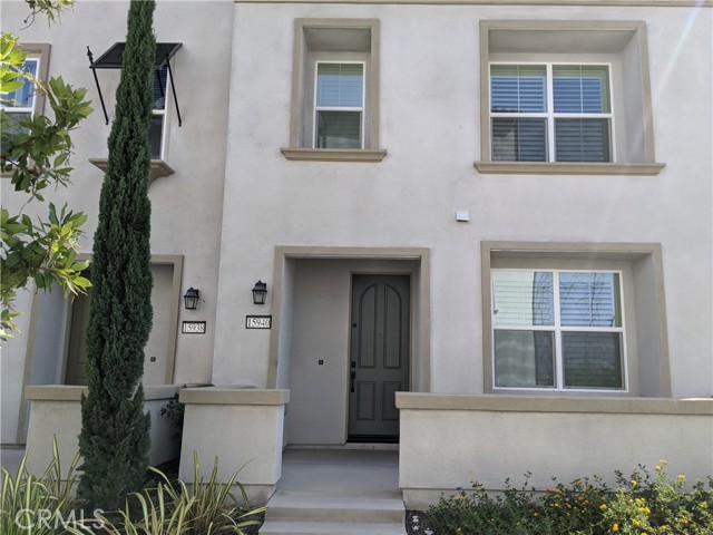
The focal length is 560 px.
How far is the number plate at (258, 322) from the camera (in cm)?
733.8
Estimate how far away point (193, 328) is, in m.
7.954
